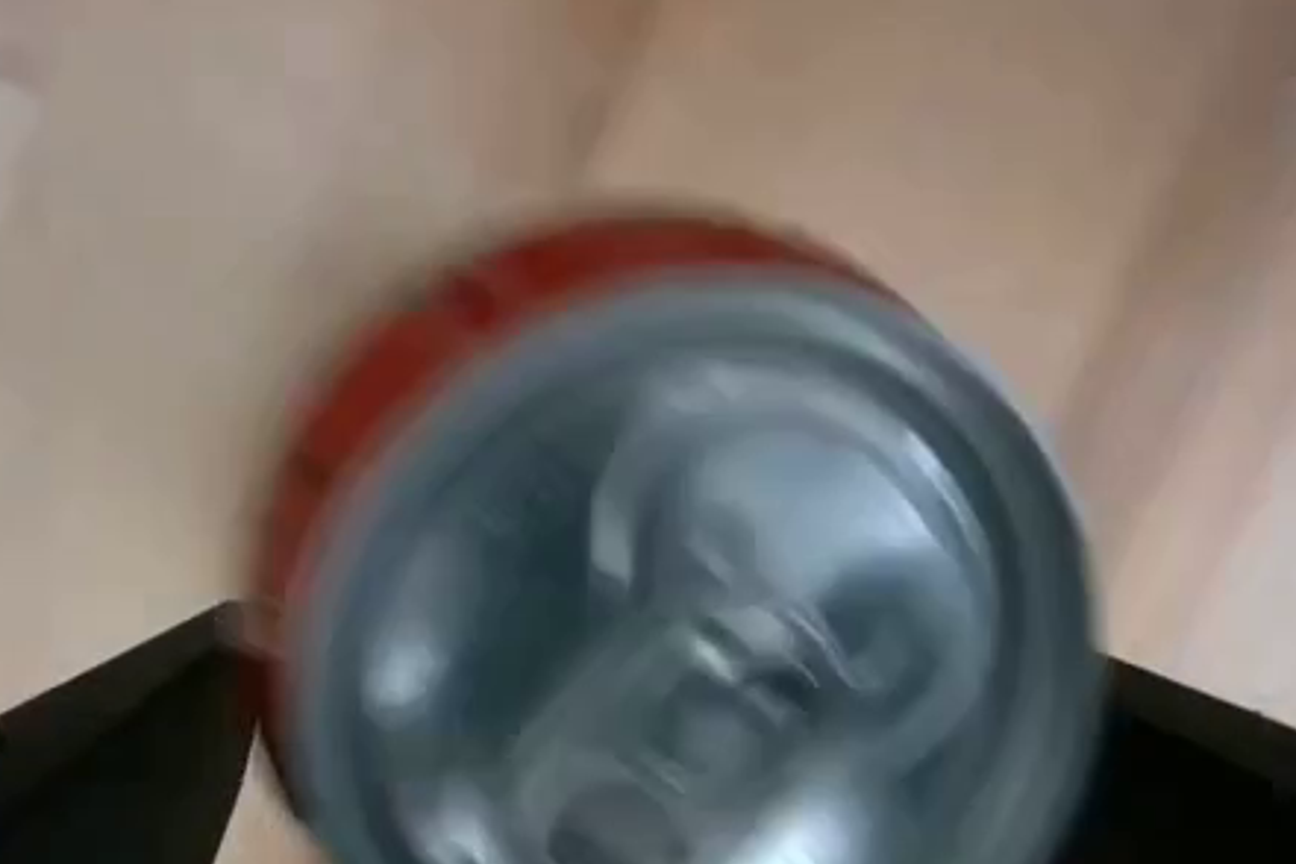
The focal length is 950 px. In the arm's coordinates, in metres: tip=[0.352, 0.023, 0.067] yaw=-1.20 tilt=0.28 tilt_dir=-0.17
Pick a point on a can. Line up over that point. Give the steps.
Can: pixel (674, 565)
Spot straight below the gripper: (606, 629)
Gap right in the picture ≈ -0.002 m
Gap up in the picture ≈ 0.015 m
Picture right, in the arm's axes = (cos(yaw), sin(yaw)) = (cos(-1.20), sin(-1.20)) = (0.362, -0.932)
Picture up, in the arm's axes = (-sin(yaw), cos(yaw)) = (0.932, 0.362)
Move = gap right × picture right + gap up × picture up = -0.002 × (0.362, -0.932) + 0.015 × (0.932, 0.362) = (0.013, 0.007) m
Goal = tip + move = (0.352, 0.023) + (0.013, 0.007) = (0.365, 0.030) m
Length of the move = √(0.013² + 0.007²) = 0.015 m
Already lined up (within 0.02 m)? 0.015 < 0.02, so yes
